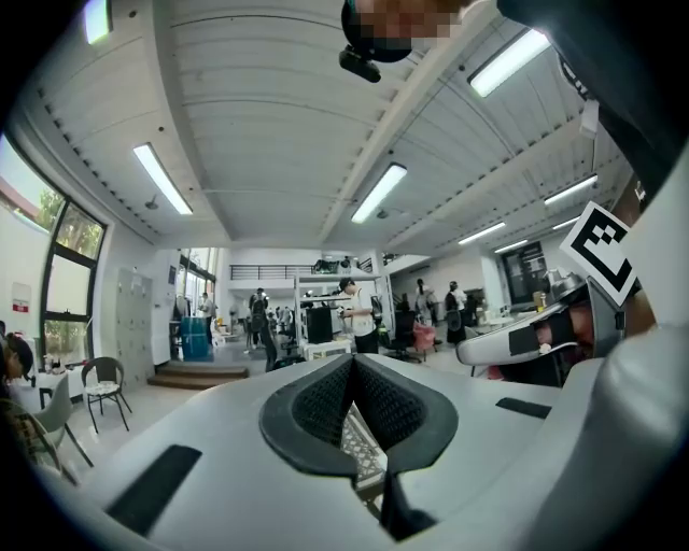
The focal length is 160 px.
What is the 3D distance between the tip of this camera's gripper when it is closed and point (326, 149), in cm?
202.3

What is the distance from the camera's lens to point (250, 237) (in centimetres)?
286.0

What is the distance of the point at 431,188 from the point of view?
2.59 m

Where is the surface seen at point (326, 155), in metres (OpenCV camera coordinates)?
(-0.244, -1.362, 1.599)

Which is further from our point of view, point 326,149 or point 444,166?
point 444,166

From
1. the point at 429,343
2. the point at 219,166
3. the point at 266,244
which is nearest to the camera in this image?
the point at 219,166

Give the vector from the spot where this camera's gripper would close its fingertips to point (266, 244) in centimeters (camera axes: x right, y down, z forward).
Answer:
(-164.9, -65.5, 292.3)

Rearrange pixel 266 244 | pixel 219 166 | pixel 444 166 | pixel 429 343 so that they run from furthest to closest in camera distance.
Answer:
pixel 266 244
pixel 429 343
pixel 444 166
pixel 219 166

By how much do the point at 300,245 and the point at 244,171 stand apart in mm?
1963

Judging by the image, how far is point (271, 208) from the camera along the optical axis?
226.0 cm

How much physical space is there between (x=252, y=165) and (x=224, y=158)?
1.016 feet

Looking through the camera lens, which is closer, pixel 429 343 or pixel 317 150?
pixel 317 150

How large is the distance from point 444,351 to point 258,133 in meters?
3.74

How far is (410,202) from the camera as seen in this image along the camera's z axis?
9.332ft

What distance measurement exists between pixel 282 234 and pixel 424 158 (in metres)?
2.83

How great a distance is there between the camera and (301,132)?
124.3cm

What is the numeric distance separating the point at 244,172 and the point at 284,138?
24.72 inches

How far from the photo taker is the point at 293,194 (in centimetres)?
210.8

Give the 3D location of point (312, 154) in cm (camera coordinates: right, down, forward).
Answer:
(-39.3, -134.0, 154.1)

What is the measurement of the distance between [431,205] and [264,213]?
2.95 meters

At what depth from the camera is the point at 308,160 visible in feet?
5.31

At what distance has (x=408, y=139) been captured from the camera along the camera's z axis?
152.5 cm

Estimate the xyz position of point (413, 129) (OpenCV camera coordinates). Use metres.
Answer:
(0.739, -1.634, 1.386)

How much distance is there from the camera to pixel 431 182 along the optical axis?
7.928ft

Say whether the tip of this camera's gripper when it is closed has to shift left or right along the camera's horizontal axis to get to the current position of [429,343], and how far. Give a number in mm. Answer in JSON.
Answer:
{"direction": "right", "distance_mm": 1373}
